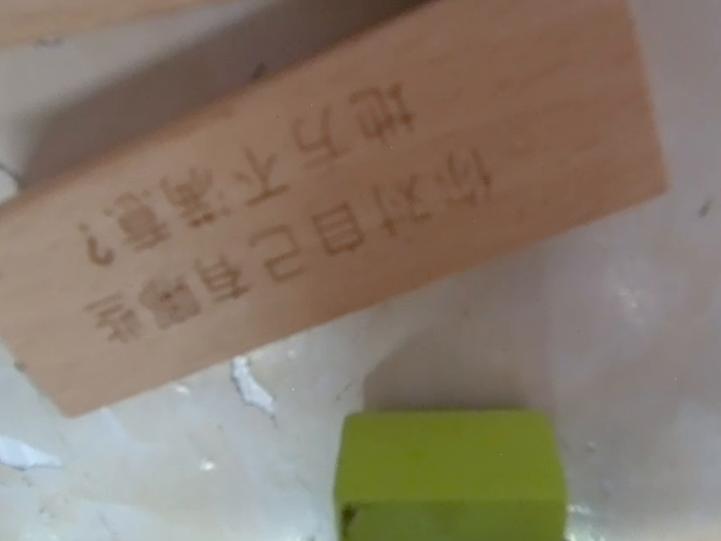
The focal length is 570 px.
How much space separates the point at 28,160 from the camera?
3.12 inches

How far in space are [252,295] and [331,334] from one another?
20mm

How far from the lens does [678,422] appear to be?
83 mm

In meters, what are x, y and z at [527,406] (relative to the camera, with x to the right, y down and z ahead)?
(0.026, 0.020, 0.085)

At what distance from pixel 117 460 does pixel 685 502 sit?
9.5cm

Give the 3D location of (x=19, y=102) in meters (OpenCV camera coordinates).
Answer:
(-0.041, -0.019, 0.076)

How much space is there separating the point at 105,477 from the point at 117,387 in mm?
36

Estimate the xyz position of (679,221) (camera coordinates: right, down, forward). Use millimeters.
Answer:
(42, -6, 70)

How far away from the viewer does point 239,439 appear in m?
0.095

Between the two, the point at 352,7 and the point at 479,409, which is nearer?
the point at 352,7

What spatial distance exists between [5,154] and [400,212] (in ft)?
0.174

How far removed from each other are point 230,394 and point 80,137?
0.039m

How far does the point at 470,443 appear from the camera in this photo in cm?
8.0

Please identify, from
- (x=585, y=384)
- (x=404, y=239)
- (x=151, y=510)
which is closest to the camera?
(x=404, y=239)

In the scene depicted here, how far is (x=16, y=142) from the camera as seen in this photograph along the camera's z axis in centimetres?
7.9

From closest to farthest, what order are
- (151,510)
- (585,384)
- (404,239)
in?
(404,239), (585,384), (151,510)

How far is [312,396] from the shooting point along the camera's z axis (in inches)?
3.54

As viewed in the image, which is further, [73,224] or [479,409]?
[479,409]

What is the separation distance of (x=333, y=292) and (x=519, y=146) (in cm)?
2.5

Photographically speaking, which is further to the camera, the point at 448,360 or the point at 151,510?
the point at 151,510

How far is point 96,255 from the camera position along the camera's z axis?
0.067 meters

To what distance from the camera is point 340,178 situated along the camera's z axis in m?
0.059

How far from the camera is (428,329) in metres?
0.082
